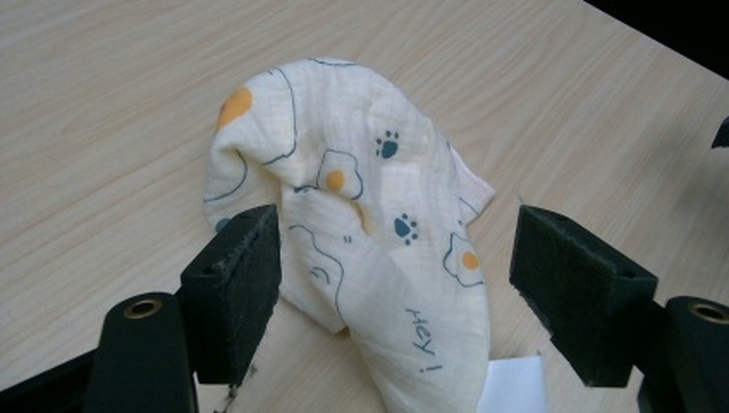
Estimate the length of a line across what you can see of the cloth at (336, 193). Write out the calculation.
Actual size ≈ 16.8 cm
Endpoints: (235, 92), (489, 346)
Size in pixels = sqrt((489 - 235)^2 + (346 - 92)^2) = 359 px
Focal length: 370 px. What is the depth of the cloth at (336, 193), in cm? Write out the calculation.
Depth = focal length * actual size / size in pixels = 370 * 16.8 / 359 = 17.3 cm
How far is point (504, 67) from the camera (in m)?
0.29
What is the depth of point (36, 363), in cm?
16.5
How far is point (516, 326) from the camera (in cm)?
19.4
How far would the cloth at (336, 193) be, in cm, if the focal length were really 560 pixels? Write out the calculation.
Depth = focal length * actual size / size in pixels = 560 * 16.8 / 359 = 26.2 cm
